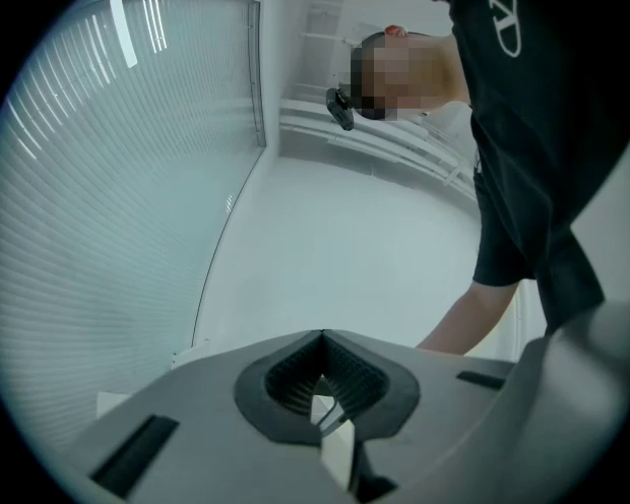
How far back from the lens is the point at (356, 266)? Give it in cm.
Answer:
117.5 cm
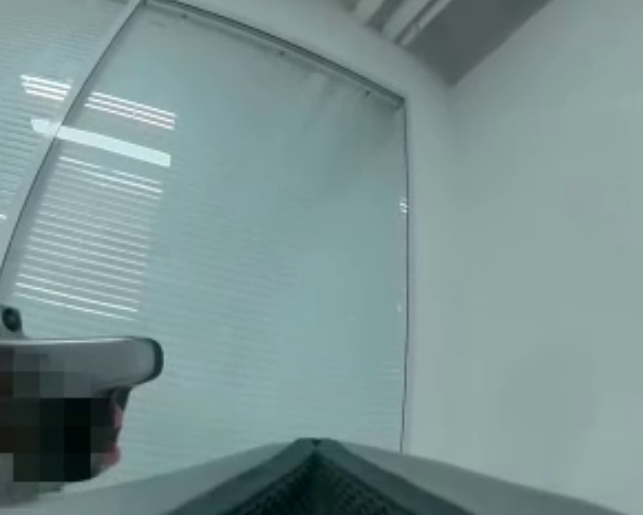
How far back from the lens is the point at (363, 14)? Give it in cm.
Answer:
149.0 cm
